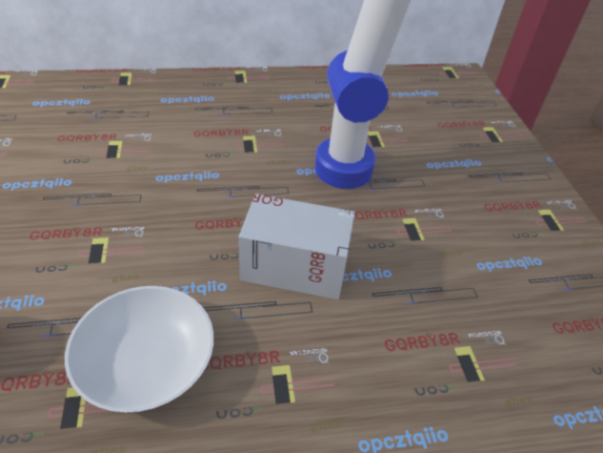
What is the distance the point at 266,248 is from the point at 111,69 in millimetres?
547

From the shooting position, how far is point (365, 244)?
65.4cm

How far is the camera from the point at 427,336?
22.24 inches

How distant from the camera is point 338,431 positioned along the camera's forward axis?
485 mm

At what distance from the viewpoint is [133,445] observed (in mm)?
464

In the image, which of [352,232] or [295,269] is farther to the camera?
[352,232]

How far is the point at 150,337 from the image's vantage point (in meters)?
0.54

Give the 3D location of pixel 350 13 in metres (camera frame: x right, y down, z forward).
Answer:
(0.084, -0.367, 0.901)

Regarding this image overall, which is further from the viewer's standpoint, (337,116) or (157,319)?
(337,116)

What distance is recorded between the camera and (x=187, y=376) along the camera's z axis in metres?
0.50

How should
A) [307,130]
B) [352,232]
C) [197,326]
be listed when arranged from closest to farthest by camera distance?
[197,326]
[352,232]
[307,130]

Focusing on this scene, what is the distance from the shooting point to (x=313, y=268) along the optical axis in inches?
22.07

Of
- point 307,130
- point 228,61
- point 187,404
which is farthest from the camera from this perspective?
point 228,61

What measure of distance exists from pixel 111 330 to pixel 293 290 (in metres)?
0.20

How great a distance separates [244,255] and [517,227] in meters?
0.37

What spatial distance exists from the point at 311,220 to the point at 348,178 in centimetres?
15.7

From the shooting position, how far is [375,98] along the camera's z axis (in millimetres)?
630

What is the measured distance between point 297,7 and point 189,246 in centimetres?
48.2

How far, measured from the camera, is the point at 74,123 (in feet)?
2.59

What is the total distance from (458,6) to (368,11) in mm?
430

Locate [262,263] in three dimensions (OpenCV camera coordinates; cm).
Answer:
(-4.3, 4.1, 57.1)

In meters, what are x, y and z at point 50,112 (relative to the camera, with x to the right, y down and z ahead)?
(-0.388, -0.177, 0.807)
